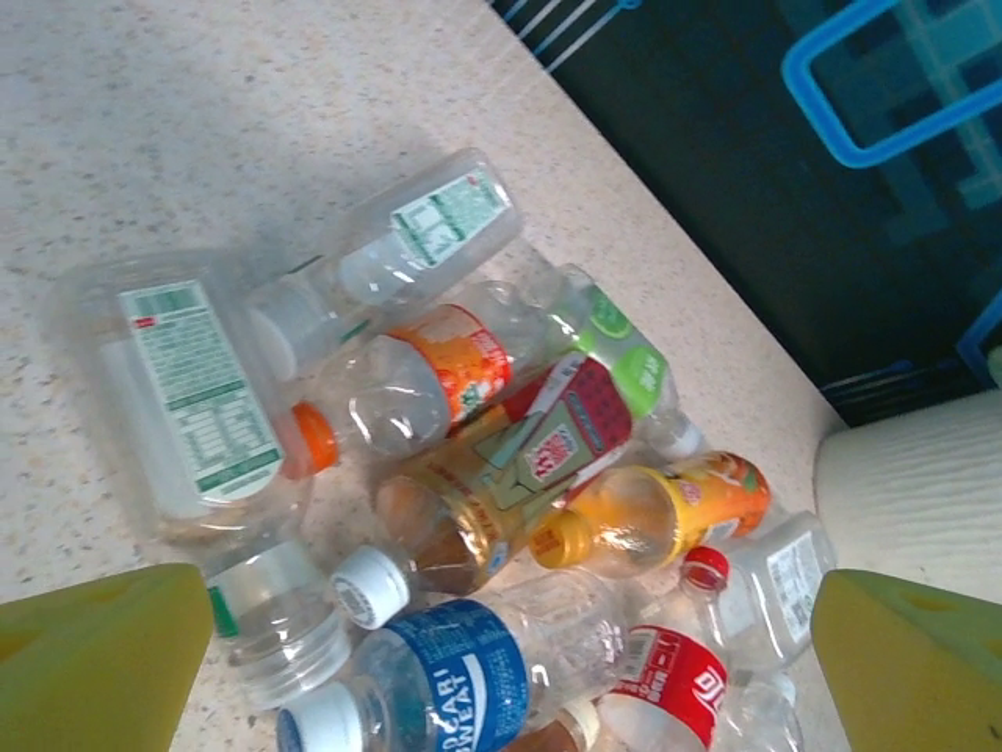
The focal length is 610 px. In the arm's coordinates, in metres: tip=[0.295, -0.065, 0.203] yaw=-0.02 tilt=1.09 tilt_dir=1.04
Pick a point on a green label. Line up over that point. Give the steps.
Green label: pixel (436, 223)
Going straight down, the gripper lands at: (158, 619)
Error right in the image ≈ 0.070 m
Error up in the image ≈ 0.180 m
Image right, in the arm's axes = (cos(yaw), sin(yaw)) = (cos(-0.02), sin(-0.02)) = (1.000, -0.020)
Image up, in the arm's axes = (-sin(yaw), cos(yaw)) = (0.020, 1.000)
Move = error right · image right + error up · image up = 0.070 · (1.000, -0.020) + 0.180 · (0.020, 1.000) = (0.074, 0.179) m
Goal = tip + move = (0.295, -0.065) + (0.074, 0.179) = (0.369, 0.114) m
Length of the move = √(0.074² + 0.179²) = 0.194 m
Already lined up (within 0.02 m)? 0.194 ≥ 0.02, so no
